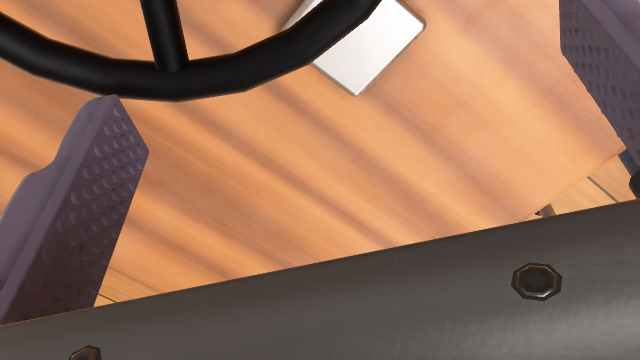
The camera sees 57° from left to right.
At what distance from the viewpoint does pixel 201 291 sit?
71 mm

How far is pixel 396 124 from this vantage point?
0.339m

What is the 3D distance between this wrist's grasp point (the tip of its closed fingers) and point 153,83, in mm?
55

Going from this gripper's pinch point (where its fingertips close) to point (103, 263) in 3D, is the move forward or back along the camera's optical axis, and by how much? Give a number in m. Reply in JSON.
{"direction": "back", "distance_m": 0.020}

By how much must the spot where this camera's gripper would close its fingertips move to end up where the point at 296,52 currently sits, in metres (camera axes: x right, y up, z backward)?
(-0.010, 0.008, -0.014)

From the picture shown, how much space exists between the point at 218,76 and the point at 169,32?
18 millimetres

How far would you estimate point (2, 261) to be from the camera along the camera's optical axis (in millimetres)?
109

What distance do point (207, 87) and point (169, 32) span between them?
0.018 meters

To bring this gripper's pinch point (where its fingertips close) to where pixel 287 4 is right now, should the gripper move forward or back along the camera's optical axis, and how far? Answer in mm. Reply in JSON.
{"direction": "forward", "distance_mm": 146}

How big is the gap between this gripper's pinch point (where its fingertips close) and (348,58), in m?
0.159

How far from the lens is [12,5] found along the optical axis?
298 mm

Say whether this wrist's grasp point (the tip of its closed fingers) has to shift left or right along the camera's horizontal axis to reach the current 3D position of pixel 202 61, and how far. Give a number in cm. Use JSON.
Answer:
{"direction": "left", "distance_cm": 3.7}

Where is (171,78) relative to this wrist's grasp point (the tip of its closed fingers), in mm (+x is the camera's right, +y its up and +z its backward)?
(-46, 2, -21)

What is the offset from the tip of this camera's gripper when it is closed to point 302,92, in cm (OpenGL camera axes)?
(-1.3, 2.1, -17.7)

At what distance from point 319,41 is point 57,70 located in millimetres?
75

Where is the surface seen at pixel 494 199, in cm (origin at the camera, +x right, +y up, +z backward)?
(11.0, -1.2, -37.3)

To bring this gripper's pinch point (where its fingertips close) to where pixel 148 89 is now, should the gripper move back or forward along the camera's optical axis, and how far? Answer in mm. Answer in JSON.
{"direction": "forward", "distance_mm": 21}

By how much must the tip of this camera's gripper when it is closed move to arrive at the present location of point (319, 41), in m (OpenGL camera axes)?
(-0.003, 0.010, -0.012)

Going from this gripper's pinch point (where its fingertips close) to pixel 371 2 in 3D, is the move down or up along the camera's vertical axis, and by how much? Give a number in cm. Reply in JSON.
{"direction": "up", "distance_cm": 1.9}

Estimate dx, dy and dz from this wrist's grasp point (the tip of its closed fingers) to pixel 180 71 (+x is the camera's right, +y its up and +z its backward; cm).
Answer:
(-4.3, 0.4, -2.0)
